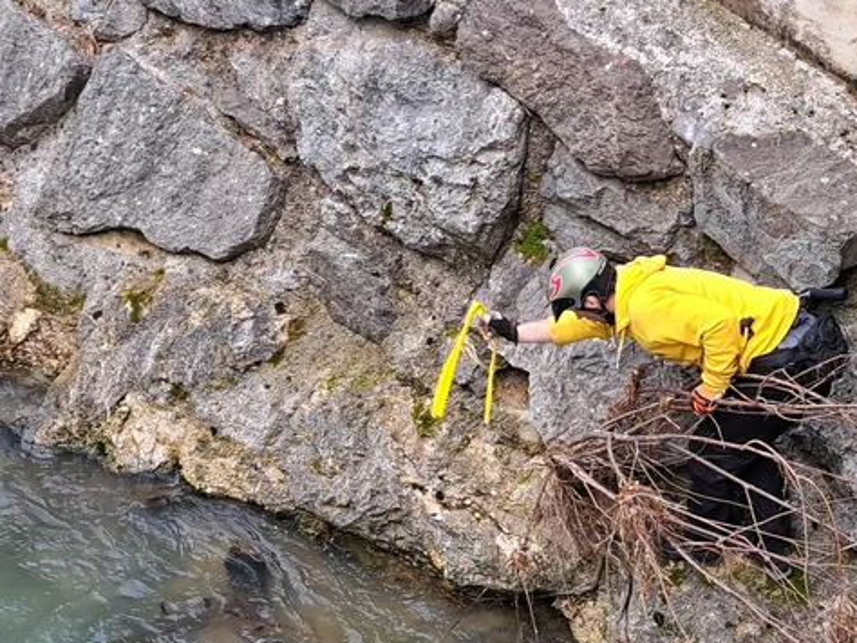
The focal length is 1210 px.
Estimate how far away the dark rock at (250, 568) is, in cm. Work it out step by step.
Edges: (248, 548), (248, 591)
Actual size: about 21.9 cm
Size in the image = 591 - 548 = 43 px
Depth = focal length * actual size / size in the image = 1210 * 21.9 / 43 = 616.3 cm
